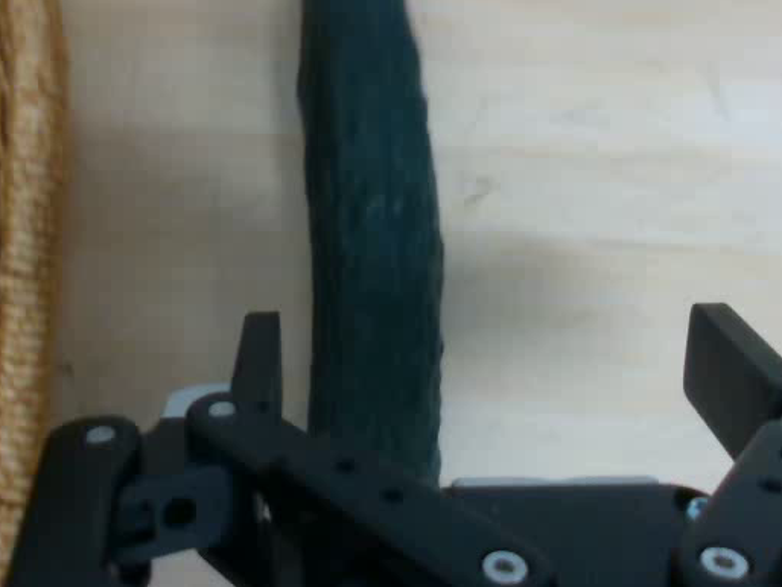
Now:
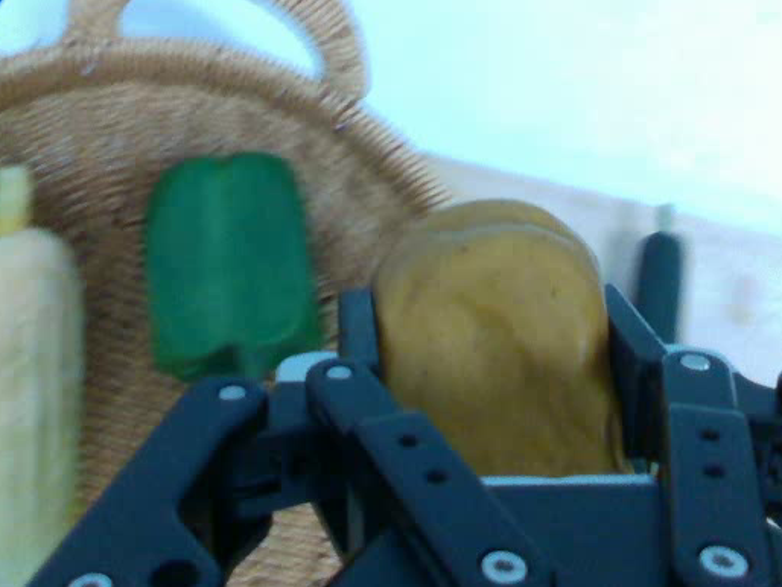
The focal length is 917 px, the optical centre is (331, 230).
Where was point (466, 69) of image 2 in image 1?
out of view
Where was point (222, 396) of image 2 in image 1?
on the gripper
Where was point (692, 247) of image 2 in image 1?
out of view
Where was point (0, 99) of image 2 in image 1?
out of view
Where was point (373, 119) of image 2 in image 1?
out of view
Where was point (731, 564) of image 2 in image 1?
on the gripper
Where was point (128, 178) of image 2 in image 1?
out of view
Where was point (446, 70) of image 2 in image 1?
out of view
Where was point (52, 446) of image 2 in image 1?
out of view
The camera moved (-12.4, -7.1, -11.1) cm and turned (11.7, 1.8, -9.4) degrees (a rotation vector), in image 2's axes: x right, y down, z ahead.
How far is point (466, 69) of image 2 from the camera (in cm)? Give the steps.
Same point in image 1: out of view, so can't triangulate
Depth: about 42.7 cm
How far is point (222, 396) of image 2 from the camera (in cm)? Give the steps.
Same point in image 1: it moves with the camera, so can't triangulate
Depth: about 13.9 cm
